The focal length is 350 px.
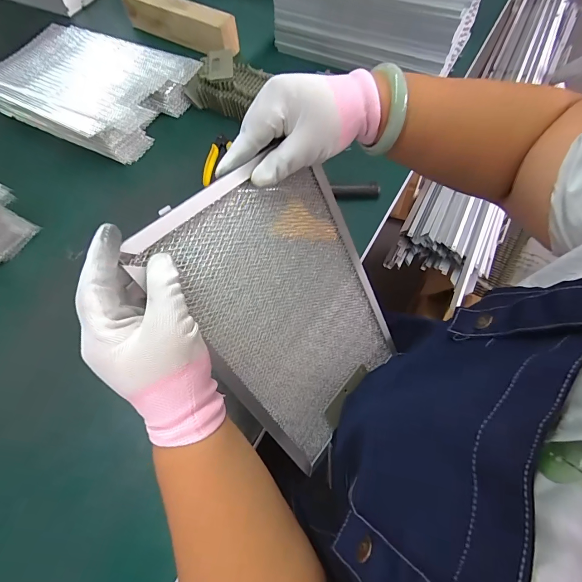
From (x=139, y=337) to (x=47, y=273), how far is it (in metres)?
0.380

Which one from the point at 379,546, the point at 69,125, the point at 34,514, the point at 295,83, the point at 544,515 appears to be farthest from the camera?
the point at 69,125

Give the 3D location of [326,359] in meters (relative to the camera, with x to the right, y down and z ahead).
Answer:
(0.042, 0.082, 0.418)

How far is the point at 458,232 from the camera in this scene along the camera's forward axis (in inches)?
23.88

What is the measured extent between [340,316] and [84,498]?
1.170ft

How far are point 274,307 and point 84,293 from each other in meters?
0.171

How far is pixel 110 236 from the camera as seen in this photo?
233mm

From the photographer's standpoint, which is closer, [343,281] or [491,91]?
[491,91]

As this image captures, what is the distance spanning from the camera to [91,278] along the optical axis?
22.3 centimetres

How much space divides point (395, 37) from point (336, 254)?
0.453 metres

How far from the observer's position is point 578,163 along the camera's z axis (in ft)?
0.816

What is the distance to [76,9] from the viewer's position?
0.823 metres

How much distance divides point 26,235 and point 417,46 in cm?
69.0

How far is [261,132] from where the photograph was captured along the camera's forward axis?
276 mm

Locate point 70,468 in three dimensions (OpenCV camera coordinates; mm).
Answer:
(-259, 208, 411)

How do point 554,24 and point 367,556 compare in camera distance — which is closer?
point 367,556

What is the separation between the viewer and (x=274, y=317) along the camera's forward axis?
0.350m

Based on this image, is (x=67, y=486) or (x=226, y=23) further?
(x=226, y=23)

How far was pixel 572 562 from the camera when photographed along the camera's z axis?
0.137 m

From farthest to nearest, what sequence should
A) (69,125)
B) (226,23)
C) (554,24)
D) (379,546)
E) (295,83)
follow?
(554,24)
(226,23)
(69,125)
(295,83)
(379,546)

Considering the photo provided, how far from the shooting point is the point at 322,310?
39.7cm

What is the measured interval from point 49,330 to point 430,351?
494 millimetres

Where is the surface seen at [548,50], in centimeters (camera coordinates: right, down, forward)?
(68.8, -64.4, 93.4)
